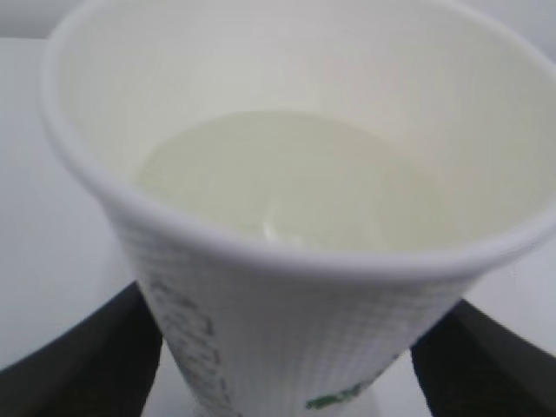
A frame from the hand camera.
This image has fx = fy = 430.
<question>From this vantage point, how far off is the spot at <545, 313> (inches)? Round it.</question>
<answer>about 7 in</answer>
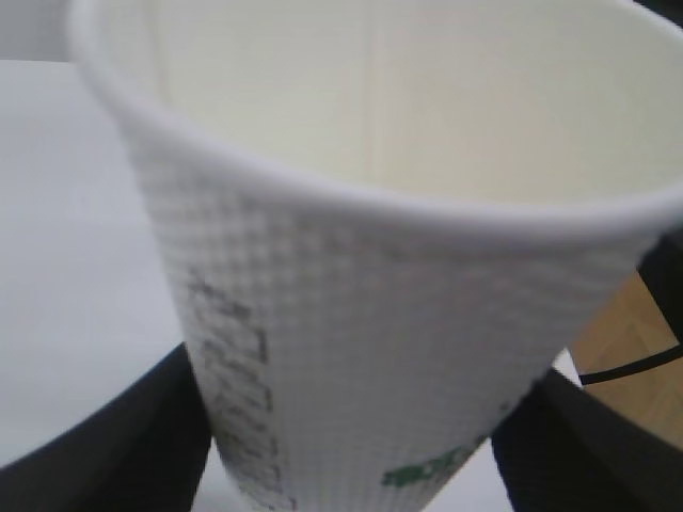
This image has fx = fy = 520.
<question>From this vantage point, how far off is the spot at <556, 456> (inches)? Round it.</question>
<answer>about 3 in</answer>
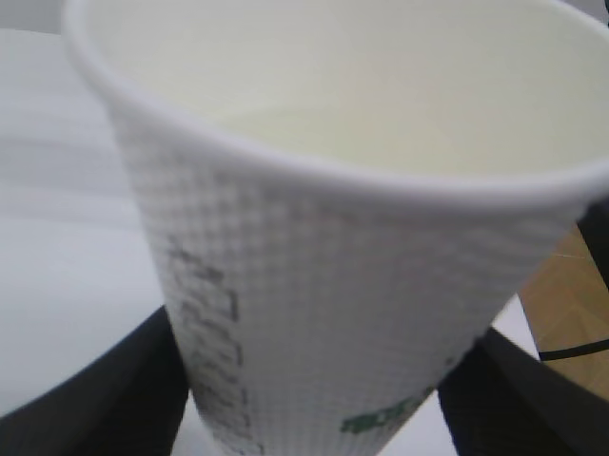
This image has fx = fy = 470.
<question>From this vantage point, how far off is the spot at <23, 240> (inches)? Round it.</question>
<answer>about 12 in</answer>
